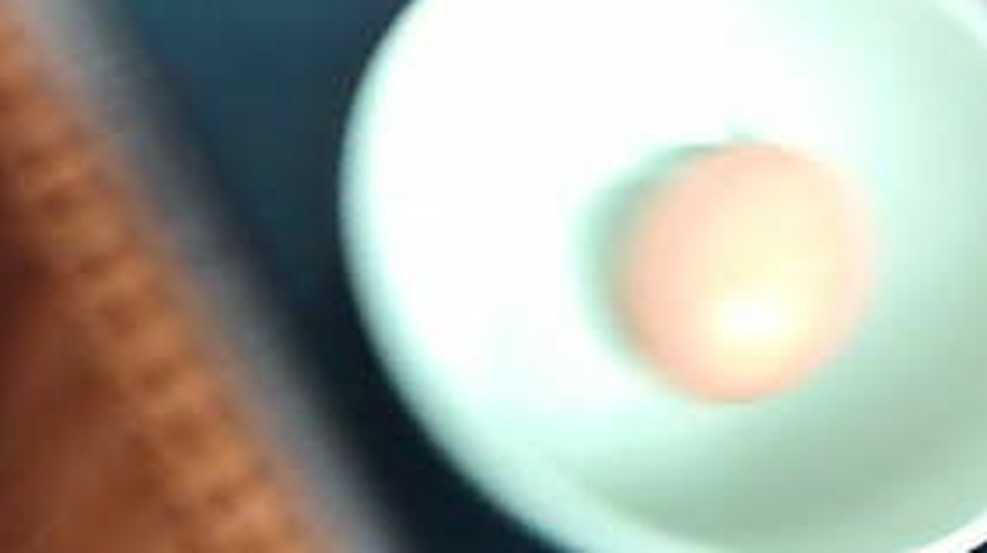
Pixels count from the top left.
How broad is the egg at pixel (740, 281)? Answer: 5.2 cm.
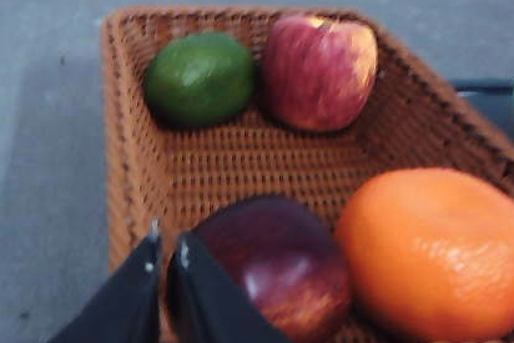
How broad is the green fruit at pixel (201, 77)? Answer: 7.0 cm.
